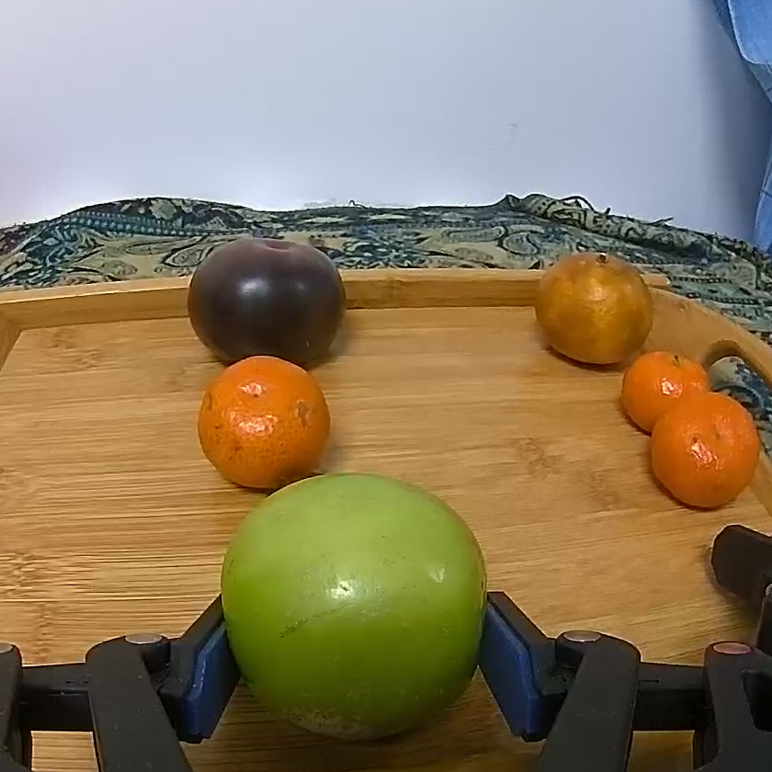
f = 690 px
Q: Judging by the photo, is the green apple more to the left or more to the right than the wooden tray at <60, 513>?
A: Right
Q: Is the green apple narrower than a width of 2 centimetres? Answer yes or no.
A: No
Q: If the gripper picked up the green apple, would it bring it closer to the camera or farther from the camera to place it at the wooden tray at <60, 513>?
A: Farther
